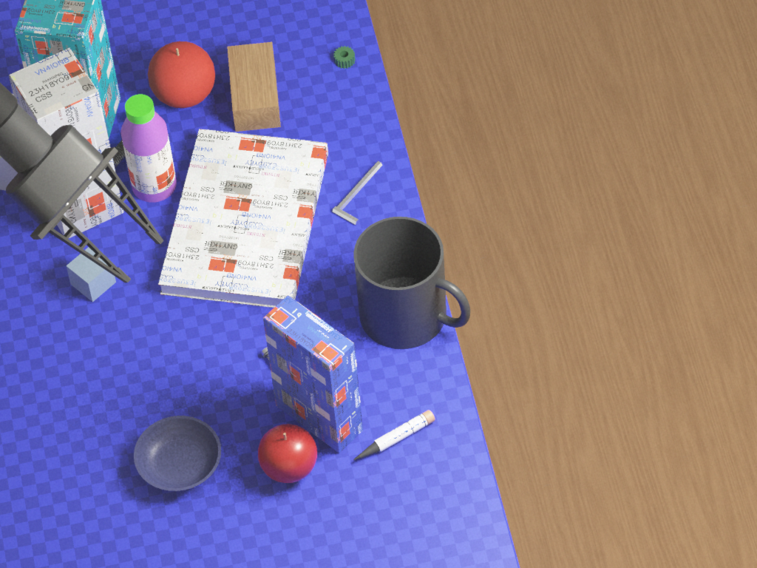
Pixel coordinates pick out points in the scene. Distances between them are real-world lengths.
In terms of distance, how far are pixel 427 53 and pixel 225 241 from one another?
47.87 inches

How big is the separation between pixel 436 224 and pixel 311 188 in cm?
95.5

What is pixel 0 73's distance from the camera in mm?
3107

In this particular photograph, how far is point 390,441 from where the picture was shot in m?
2.794

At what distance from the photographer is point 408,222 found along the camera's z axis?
283.4cm

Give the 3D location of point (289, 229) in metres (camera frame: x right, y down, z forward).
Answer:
(-0.095, -0.058, 2.940)

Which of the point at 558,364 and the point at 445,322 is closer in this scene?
the point at 445,322

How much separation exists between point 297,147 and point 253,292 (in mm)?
195

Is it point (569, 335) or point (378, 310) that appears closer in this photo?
point (378, 310)

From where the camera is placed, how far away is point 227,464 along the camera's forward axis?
2800 mm

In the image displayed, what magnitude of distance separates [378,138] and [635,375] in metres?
0.852

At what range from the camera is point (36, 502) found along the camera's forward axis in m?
2.785

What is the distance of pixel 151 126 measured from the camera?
9.530 feet

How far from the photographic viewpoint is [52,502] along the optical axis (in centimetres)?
278.4

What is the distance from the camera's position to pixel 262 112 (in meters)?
3.020

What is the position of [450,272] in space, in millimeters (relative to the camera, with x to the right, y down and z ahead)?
(101, -16, 3863)

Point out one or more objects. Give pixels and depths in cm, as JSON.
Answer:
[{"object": "gear", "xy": [344, 57], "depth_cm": 309.6}, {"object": "bowl", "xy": [177, 452], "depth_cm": 280.6}]
